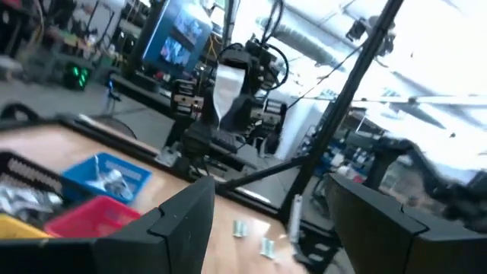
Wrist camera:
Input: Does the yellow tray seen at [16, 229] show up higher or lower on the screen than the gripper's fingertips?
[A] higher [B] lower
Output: B
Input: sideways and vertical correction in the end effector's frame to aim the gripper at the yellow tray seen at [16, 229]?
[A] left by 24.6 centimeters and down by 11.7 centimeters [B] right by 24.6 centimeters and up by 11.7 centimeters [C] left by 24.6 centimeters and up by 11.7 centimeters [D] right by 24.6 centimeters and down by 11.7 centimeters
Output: A
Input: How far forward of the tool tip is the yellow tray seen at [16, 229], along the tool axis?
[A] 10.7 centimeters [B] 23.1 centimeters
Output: A
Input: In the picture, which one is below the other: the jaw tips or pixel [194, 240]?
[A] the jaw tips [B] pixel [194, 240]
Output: B
